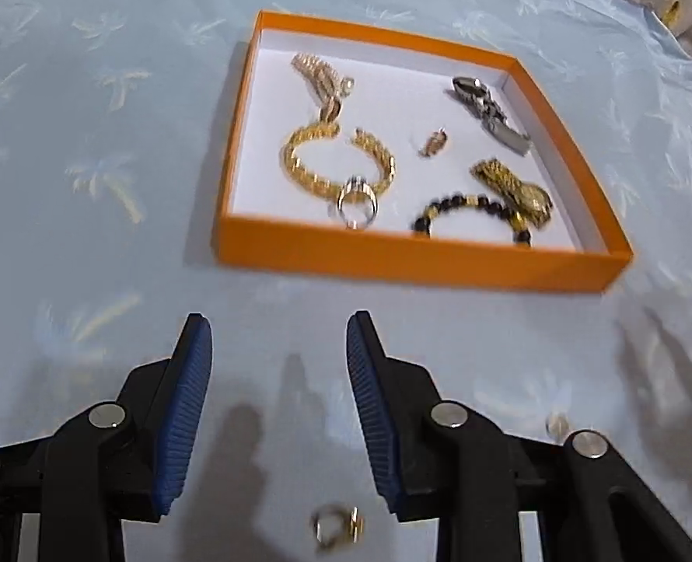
Between point <239, 539> and point <654, 368>, the lens is nearest to point <239, 539>.
Between point <194, 357> and point <651, 104>, the lens is nearest to point <194, 357>.
Between point <519, 411> and point <176, 548>, the lens is nearest to point <176, 548>.
The straight-line distance between point <239, 539> and point <176, 548> is 2.1 centimetres.
The picture puts point <493, 237> at a depth of 25.0 centimetres.
